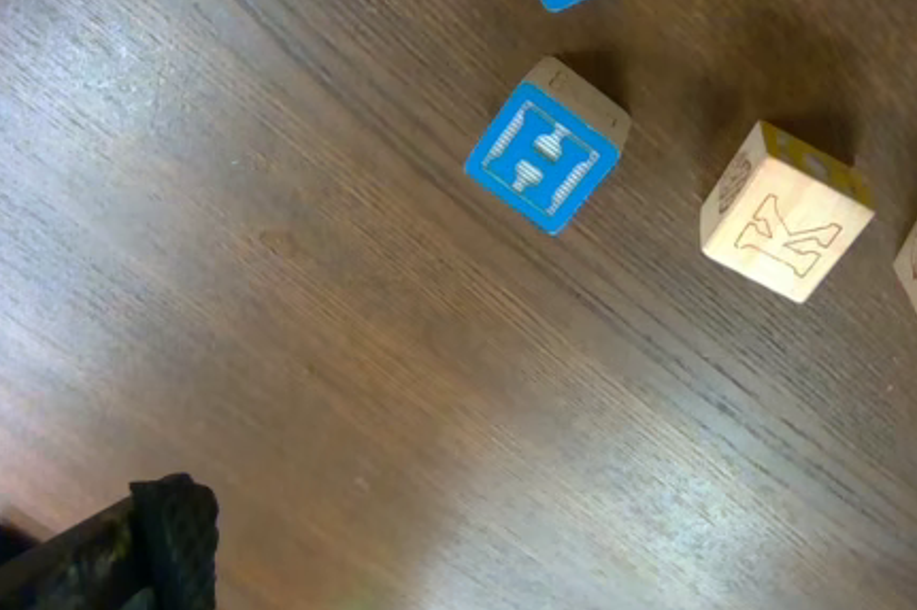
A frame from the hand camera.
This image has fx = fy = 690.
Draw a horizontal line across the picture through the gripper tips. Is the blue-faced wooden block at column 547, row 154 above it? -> Yes.
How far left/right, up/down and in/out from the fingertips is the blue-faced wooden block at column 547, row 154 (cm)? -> Left: 0.2 centimeters / up: 2.1 centimeters / forward: 9.6 centimeters.
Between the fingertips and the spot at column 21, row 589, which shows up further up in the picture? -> The fingertips.
